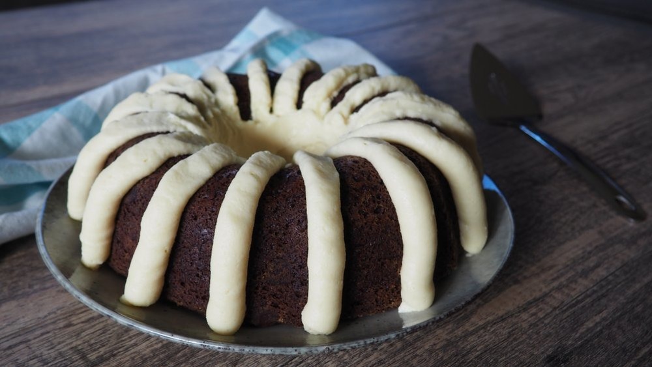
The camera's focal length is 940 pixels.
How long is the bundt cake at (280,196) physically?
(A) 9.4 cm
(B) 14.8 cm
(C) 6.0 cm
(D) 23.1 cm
D
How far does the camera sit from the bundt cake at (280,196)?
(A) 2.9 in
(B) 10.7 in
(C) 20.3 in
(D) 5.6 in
C
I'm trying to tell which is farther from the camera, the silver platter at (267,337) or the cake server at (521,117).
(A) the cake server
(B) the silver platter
A
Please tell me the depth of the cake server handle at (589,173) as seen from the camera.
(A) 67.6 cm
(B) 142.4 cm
A
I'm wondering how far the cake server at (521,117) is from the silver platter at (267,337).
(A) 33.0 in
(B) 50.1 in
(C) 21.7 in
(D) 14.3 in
D
